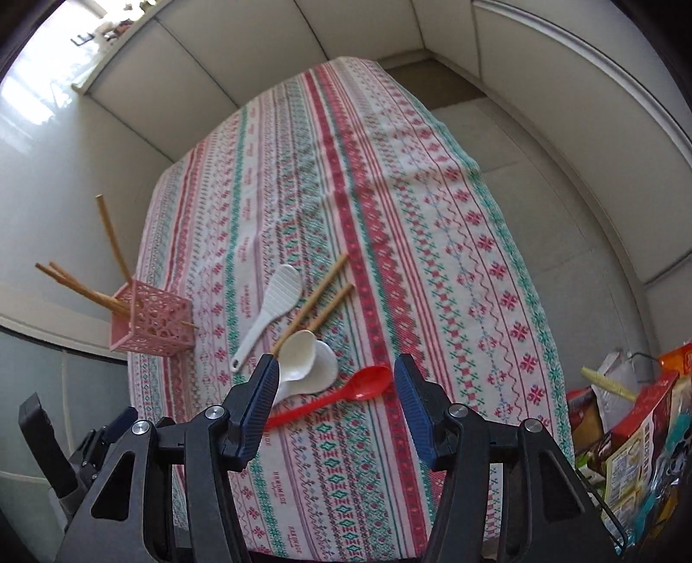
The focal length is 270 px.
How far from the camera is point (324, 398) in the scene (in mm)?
232

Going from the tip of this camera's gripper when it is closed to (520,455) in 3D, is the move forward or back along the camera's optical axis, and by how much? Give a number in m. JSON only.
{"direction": "back", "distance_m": 0.075}

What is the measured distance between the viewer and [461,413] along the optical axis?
0.07 metres

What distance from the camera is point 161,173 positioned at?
2.821 feet

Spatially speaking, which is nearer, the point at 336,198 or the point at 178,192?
the point at 336,198

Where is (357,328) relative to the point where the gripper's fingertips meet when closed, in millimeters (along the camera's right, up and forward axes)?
(17, 3, 115)

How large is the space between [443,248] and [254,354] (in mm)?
223

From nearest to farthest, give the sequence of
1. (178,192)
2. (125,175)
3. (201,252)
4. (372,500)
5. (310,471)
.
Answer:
1. (372,500)
2. (310,471)
3. (201,252)
4. (178,192)
5. (125,175)

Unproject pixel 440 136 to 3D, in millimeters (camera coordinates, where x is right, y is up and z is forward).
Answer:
(129, 195, 273)

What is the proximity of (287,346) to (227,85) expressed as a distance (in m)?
1.03

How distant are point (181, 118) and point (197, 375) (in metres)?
1.05

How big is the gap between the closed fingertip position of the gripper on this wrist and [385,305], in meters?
0.12

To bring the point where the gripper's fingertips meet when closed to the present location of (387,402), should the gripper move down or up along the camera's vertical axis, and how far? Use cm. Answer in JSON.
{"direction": "down", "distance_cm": 5.9}

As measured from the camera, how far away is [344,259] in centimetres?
26.3

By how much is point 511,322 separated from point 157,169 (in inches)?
49.09

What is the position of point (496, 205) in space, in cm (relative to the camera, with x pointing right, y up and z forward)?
(16.0, 8.7, 22.4)

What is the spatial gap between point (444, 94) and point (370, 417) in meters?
1.00

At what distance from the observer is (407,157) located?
0.28m

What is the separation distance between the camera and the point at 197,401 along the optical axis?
0.29 meters

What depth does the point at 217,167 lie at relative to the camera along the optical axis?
427 millimetres

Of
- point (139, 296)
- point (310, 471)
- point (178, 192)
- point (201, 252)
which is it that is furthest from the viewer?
point (178, 192)

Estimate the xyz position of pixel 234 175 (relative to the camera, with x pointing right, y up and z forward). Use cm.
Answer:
(-17.7, 19.8, 39.6)

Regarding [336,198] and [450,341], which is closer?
[450,341]

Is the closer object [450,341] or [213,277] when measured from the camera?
[450,341]

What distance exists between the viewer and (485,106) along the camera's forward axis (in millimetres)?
618

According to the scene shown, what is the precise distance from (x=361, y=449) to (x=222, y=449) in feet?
0.60

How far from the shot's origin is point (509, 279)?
0.661 feet
